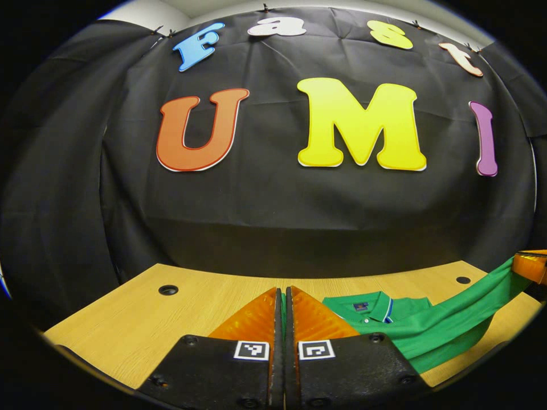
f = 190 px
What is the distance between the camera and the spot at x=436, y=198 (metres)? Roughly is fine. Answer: 0.35 m
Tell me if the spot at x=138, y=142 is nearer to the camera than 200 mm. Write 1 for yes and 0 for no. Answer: 0
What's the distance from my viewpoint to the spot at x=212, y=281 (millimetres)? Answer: 436 mm
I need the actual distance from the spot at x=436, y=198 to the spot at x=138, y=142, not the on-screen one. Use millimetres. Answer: 937 mm
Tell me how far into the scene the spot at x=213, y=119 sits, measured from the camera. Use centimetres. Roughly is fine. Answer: 46 cm
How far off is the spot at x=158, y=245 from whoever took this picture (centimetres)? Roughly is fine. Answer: 49 cm
